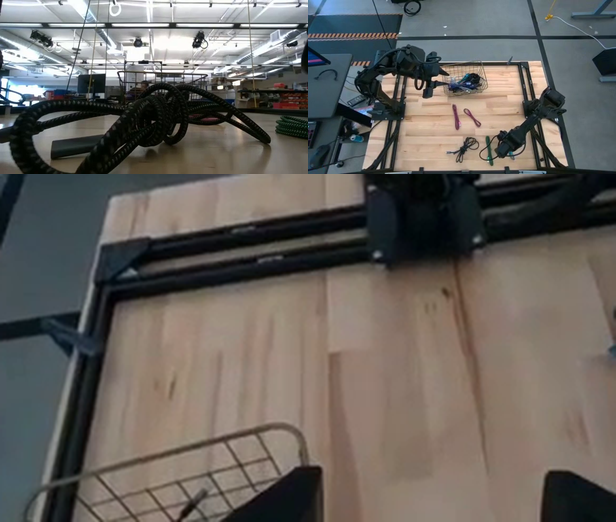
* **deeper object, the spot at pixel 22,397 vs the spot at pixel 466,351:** the spot at pixel 22,397
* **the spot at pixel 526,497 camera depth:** 55.9 cm
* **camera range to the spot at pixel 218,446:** 67.0 cm
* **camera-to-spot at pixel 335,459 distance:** 62.8 cm
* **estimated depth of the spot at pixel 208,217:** 87.0 cm
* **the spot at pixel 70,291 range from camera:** 220.9 cm
